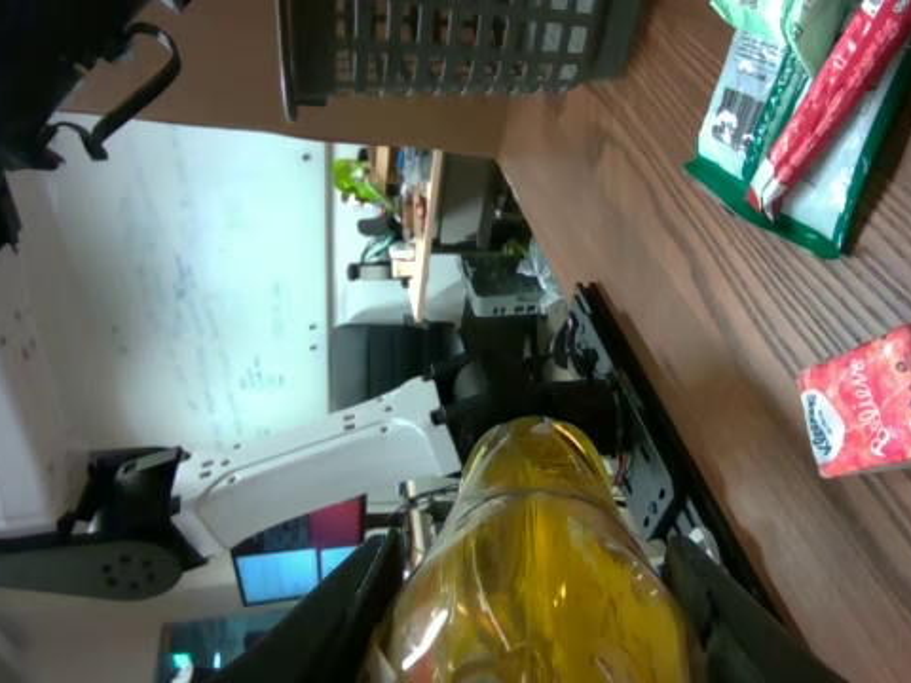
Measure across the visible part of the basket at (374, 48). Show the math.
Real size ~ 27.6 cm
Edge pixels: (281, 60), (625, 60)
Apparent size = 625 - 281 = 344 px
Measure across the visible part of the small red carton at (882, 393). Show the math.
Real size ~ 5.3 cm
Edge pixels: (865, 344), (908, 465)
Apparent size = sqrt((908 - 865)**2 + (465 - 344)**2) = 128 px
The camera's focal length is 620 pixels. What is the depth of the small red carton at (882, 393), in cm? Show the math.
Distance = focal length * real size / apparent size = 620 * 5.3 / 128 = 25.7 cm
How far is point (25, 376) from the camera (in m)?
0.323
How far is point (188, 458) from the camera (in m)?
0.438
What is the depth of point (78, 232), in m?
2.542
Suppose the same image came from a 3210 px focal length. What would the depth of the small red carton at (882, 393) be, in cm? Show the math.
Distance = focal length * real size / apparent size = 3210 * 5.3 / 128 = 132.9 cm
